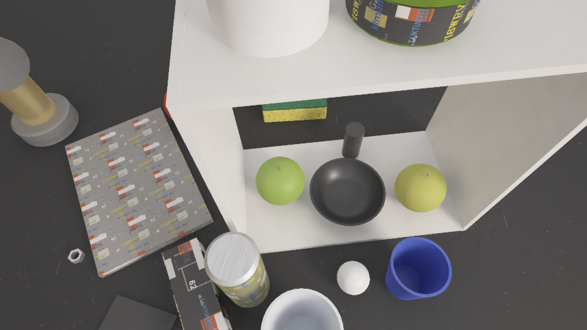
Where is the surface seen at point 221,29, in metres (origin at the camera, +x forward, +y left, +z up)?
(0.218, 0.045, 0.084)

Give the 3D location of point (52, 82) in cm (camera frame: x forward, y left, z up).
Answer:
(63.8, 44.0, 15.0)

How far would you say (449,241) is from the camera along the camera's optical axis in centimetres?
47.2

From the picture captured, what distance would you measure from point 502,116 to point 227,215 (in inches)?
11.82

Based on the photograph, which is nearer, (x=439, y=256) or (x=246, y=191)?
(x=439, y=256)

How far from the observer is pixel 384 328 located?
1.378 feet

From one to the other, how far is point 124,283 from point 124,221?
0.08 meters

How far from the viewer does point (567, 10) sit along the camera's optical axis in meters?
0.24

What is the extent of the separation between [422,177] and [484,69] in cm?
24.9

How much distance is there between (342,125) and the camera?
1.885 ft

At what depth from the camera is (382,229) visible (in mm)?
475

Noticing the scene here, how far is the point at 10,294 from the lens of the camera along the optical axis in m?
0.45

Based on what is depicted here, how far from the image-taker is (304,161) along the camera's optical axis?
53.3 cm

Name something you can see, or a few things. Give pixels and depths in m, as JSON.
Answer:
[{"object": "can", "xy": [237, 268], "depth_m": 0.327}, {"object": "cup", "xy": [418, 269], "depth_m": 0.442}, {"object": "cylinder", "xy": [352, 140], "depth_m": 0.489}, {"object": "ball", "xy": [353, 277], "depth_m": 0.413}]

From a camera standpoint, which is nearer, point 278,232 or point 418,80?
point 418,80

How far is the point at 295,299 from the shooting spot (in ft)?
1.23

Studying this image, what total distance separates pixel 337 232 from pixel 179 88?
1.064 ft
